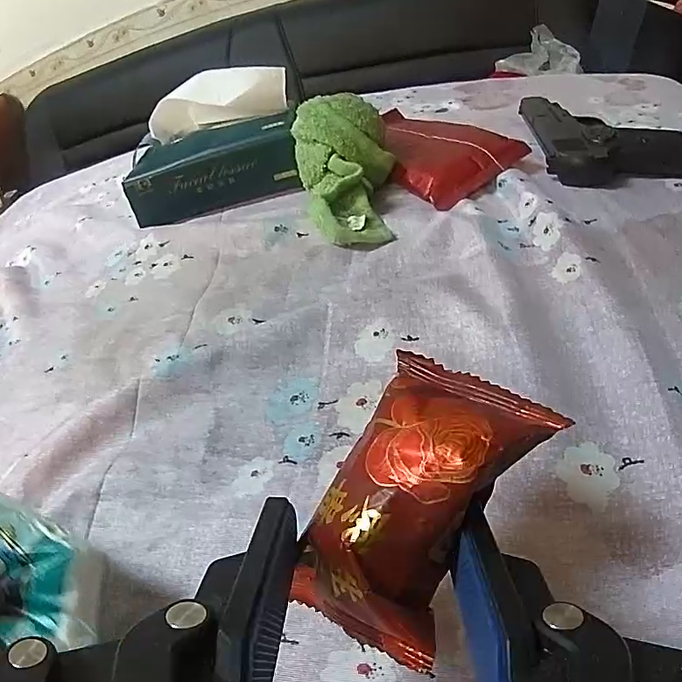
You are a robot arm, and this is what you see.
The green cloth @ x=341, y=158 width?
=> Approximately 6.3 cm.
